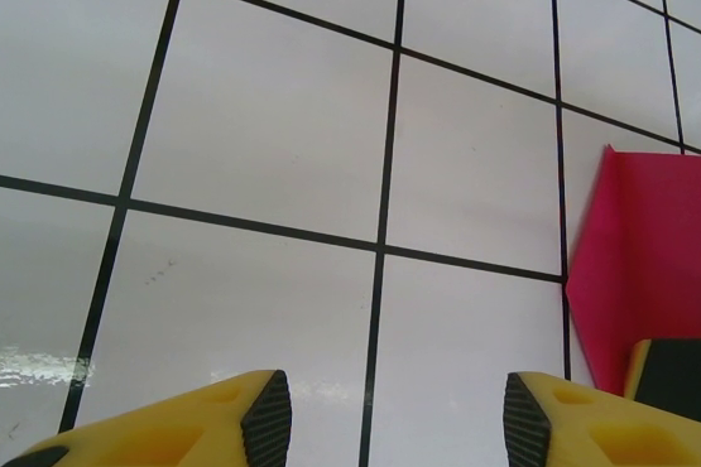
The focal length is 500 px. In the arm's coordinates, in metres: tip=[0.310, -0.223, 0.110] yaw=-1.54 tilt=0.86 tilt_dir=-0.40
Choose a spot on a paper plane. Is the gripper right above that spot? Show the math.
Paper plane: at (658, 260)
Going straight down, the gripper lands at: (274, 381)
Gap right in the image ≈ 0.204 m
Gap up in the image ≈ 0.060 m
Image right, in the arm's axes = (cos(yaw), sin(yaw)) = (cos(-1.54), sin(-1.54)) = (0.031, -1.000)
Image up, in the arm's axes = (-sin(yaw), cos(yaw)) = (1.000, 0.031)
Move = gap right × image right + gap up × image up = 0.204 × (0.031, -1.000) + 0.060 × (1.000, 0.031) = (0.066, -0.202) m
Target = tip + move = (0.310, -0.223) + (0.066, -0.202) = (0.376, -0.425) m
Length of the move = √(0.066² + (-0.202)²) = 0.213 m
Lined up (within 0.02 m)? 0.213 ≥ 0.02, so no
